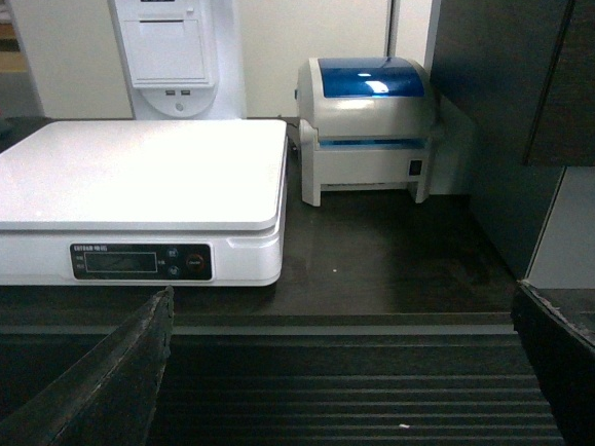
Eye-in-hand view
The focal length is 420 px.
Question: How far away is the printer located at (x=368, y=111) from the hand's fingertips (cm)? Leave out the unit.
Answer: 42.8

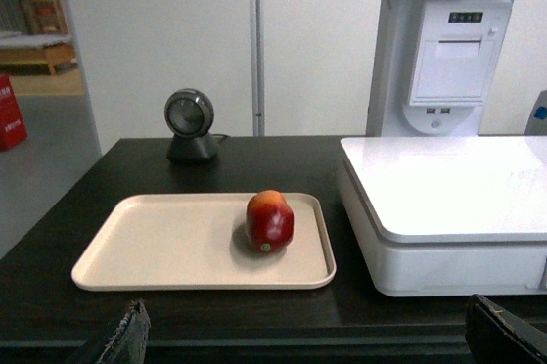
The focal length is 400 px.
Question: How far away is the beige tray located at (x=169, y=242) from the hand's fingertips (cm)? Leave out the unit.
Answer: 44.1

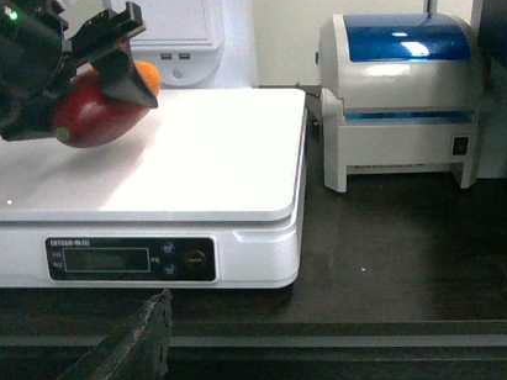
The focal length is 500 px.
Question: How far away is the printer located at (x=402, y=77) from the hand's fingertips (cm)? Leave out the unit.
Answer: 42.5

